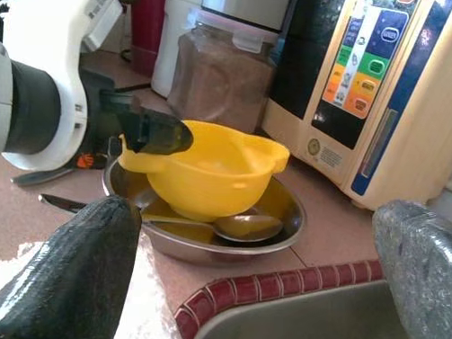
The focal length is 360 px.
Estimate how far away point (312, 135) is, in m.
0.424
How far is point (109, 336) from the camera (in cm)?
7.4
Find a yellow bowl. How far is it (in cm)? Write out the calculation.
Position in the image: (210, 181)
Edges: (123, 147), (265, 189)
Size in the image = sqrt((265 - 123)**2 + (189 - 147)**2) = 148 px
Real size ~ 11.3 cm
Distance = focal length * real size / size in the image = 360 * 11.3 / 148 = 27.5 cm
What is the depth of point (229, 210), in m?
0.275
